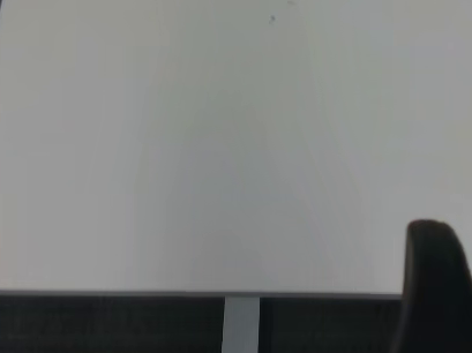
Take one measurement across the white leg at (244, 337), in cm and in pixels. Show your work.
Actual span ~ 6.1 cm
Opposite edges: (222, 337), (257, 338)
Span in pixels = sqrt((257 - 222)**2 + (338 - 337)**2) = 35 px
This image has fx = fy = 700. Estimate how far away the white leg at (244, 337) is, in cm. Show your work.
Depth = focal length * actual span / span in pixels = 700 * 6.1 / 35 = 122.0 cm
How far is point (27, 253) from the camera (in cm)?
49.0
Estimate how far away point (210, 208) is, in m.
0.497
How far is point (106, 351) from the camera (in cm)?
126.9
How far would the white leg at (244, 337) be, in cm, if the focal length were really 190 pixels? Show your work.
Depth = focal length * actual span / span in pixels = 190 * 6.1 / 35 = 33.1 cm
